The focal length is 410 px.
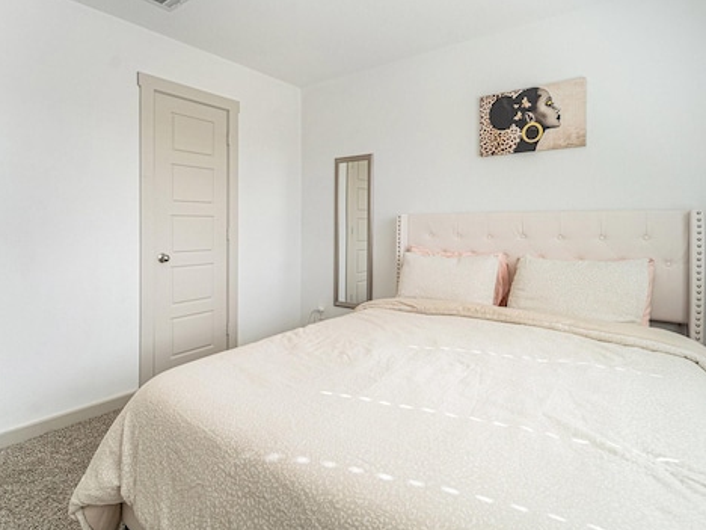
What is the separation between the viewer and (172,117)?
278cm

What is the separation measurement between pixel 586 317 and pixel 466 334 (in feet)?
2.14

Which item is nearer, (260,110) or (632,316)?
(632,316)

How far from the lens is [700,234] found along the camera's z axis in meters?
2.24

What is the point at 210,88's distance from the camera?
302 centimetres

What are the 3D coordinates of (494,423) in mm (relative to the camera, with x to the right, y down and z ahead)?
(346, 392, 1087)

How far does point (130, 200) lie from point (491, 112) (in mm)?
2476

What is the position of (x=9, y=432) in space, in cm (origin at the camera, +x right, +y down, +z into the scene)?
(-182, 88, 208)

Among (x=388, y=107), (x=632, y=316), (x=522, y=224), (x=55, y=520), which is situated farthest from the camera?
(x=388, y=107)

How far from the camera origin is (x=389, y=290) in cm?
345

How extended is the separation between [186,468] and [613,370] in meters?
1.43

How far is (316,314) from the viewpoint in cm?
388

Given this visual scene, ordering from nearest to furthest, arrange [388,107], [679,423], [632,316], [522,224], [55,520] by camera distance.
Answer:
1. [679,423]
2. [55,520]
3. [632,316]
4. [522,224]
5. [388,107]

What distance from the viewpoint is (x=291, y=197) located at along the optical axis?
12.5 ft

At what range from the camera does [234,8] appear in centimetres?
237

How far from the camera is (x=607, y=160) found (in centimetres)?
249

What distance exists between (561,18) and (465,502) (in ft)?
9.40

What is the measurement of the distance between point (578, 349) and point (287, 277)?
258 centimetres

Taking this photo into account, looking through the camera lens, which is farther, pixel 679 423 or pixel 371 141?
pixel 371 141

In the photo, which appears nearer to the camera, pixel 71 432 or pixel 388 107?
pixel 71 432

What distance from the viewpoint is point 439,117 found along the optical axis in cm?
306

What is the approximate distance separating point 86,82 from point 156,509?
238 centimetres

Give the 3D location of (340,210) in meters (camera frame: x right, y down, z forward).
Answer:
(-0.13, -0.49, 3.61)
